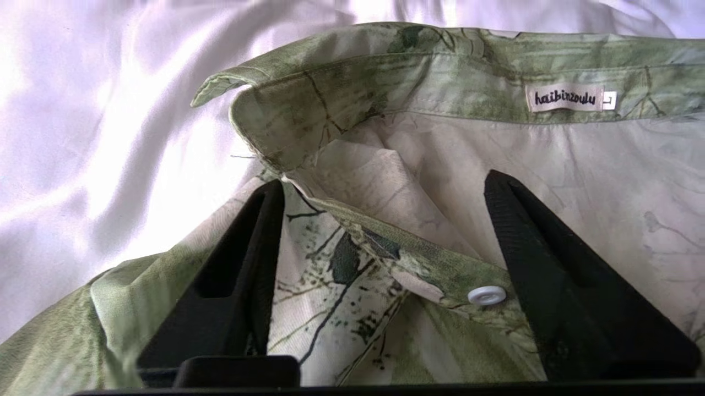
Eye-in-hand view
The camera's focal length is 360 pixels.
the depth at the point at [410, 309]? 15.1 cm
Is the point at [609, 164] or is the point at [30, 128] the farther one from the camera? the point at [609, 164]
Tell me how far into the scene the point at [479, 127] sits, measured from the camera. 19.6 cm
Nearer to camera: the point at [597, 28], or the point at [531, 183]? the point at [531, 183]
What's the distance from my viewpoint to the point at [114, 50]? 18.0 cm
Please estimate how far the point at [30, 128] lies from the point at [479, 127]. 21.9 cm
